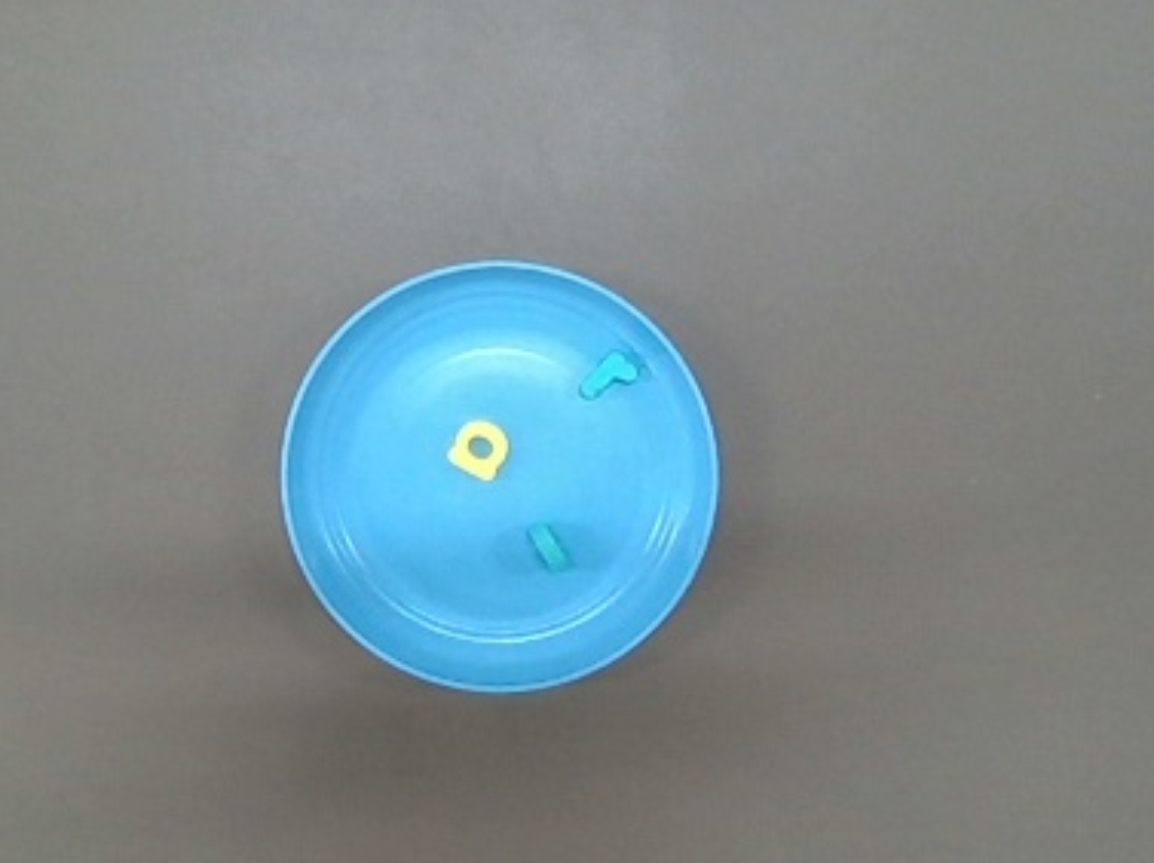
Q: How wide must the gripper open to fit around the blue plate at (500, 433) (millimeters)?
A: 197 millimeters
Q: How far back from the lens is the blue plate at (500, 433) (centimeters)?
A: 55.0 centimeters
